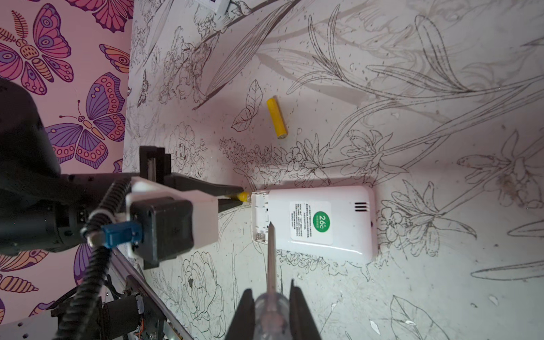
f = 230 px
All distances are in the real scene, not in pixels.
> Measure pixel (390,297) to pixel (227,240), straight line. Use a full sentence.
The actual distance between pixel (390,297) and pixel (227,240) is close to 0.195 m.
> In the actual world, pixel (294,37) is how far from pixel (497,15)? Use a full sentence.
The distance of pixel (294,37) from pixel (497,15) is about 0.156 m.
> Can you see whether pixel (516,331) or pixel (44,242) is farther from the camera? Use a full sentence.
Of pixel (516,331) and pixel (44,242), the more remote from the camera is pixel (44,242).
